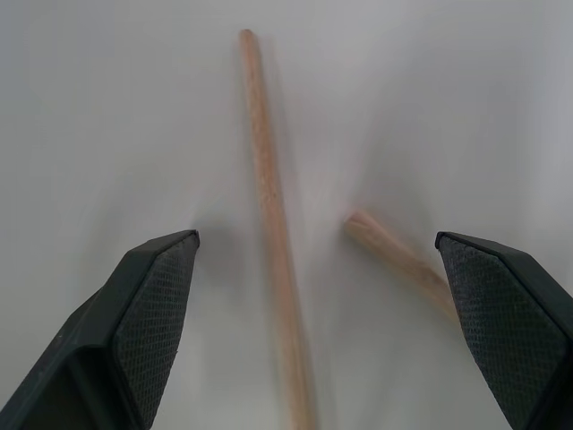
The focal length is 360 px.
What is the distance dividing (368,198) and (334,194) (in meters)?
0.010

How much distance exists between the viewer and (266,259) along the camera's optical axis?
0.343 ft

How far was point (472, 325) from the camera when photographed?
8.3 centimetres

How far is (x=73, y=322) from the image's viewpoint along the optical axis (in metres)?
0.062

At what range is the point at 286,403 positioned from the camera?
104mm

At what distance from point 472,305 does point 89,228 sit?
0.105m

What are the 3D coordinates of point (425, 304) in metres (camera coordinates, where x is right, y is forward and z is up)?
(0.041, 0.103, -0.025)

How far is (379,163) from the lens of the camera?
0.347ft

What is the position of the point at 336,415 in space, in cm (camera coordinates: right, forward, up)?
(1.5, 10.3, -5.8)

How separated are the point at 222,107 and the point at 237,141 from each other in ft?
0.036

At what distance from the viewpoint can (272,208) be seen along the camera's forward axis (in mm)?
105

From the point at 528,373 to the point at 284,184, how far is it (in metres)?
0.072

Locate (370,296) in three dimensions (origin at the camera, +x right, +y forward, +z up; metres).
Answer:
(0.024, 0.104, -0.023)

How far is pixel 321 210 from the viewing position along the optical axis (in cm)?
10.5

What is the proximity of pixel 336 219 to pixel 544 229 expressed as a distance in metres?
0.062

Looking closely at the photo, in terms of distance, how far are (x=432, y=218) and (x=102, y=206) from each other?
9.7 centimetres

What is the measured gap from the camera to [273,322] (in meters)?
0.104

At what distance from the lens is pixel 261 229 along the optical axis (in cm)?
10.5
